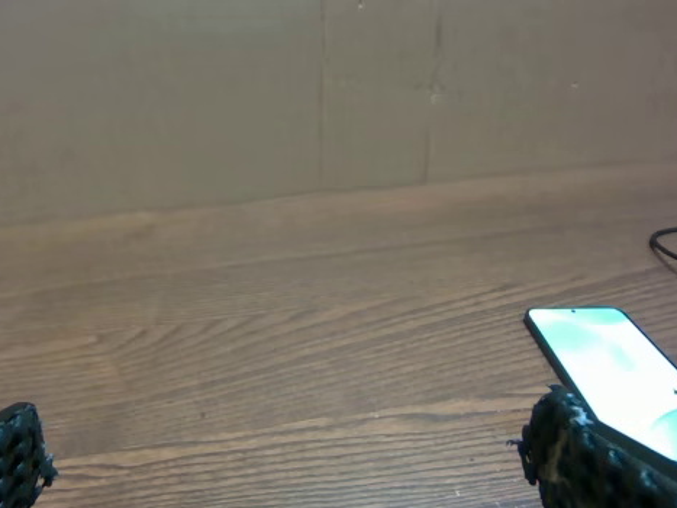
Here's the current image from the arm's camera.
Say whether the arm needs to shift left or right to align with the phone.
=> right
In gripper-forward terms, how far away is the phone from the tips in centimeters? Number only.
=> 18.9
